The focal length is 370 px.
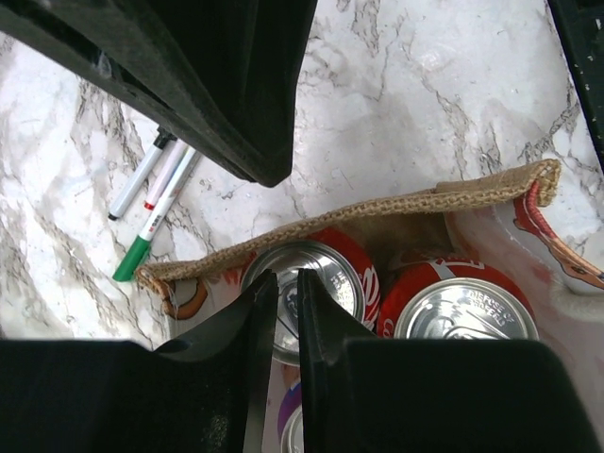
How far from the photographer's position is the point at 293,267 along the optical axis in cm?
15.6

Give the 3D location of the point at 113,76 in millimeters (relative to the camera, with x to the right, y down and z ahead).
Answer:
(-36, -29, 70)

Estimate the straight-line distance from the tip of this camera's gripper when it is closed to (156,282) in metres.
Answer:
0.050

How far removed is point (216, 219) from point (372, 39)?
0.573ft

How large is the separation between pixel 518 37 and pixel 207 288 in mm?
255

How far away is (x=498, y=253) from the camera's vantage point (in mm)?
165

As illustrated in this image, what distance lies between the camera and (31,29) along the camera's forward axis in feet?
0.198

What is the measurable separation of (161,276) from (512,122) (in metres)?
0.239

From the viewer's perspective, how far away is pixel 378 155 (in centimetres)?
26.2

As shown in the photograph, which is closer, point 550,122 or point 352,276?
point 352,276

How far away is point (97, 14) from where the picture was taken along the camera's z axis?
0.163 feet

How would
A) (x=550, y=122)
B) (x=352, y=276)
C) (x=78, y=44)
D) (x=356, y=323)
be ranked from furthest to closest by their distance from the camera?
(x=550, y=122)
(x=352, y=276)
(x=356, y=323)
(x=78, y=44)

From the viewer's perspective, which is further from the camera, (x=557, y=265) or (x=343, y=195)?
(x=343, y=195)

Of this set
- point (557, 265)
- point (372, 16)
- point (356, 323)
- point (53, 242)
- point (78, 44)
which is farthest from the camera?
point (53, 242)

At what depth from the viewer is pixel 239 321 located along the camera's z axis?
0.090 metres

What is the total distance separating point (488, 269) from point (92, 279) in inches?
11.87

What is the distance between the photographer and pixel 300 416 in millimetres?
158

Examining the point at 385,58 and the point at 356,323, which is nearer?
the point at 356,323

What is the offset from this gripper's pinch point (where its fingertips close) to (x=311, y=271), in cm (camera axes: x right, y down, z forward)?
(1.0, -0.4, -1.1)

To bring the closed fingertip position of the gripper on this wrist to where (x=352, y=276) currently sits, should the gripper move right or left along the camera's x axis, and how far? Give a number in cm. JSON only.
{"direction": "right", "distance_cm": 2.7}

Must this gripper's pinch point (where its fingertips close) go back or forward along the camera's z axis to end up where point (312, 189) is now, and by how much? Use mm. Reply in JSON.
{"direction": "forward", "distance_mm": 122}

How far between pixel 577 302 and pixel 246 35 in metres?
0.130

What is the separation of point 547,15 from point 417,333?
23.5cm

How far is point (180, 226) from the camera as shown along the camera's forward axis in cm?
29.3

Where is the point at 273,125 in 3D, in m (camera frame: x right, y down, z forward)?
(-0.009, -0.028, 0.098)

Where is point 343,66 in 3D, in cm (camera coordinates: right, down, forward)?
(2.8, -11.9, 26.6)

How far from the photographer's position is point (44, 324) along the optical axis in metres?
0.319
